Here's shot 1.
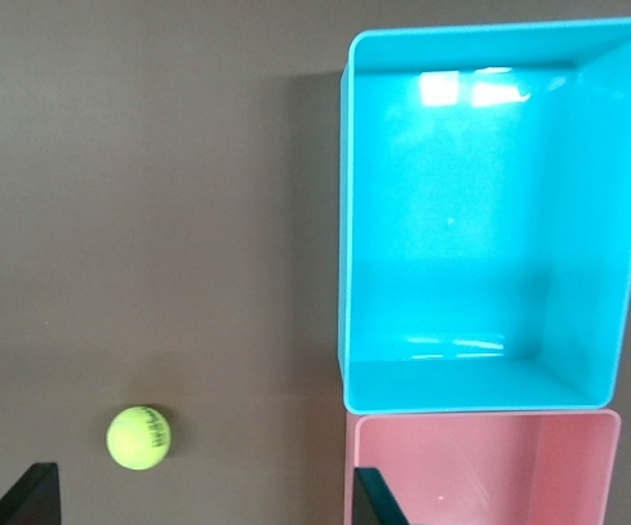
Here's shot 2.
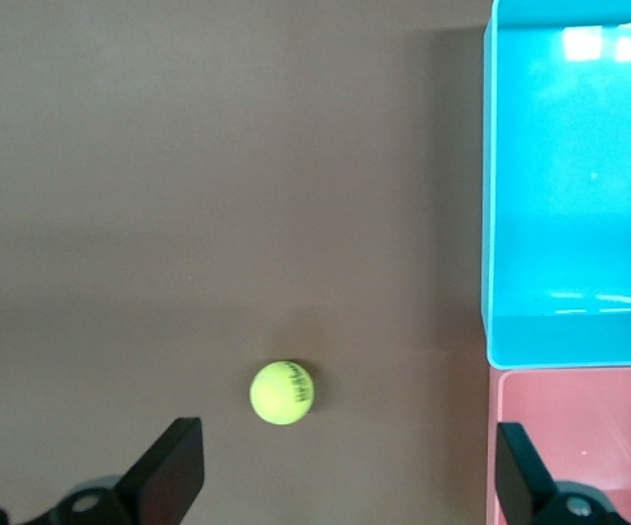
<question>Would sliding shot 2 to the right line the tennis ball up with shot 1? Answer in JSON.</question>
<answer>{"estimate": "no"}</answer>
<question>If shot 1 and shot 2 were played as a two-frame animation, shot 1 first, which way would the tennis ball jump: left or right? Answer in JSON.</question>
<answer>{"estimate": "right"}</answer>
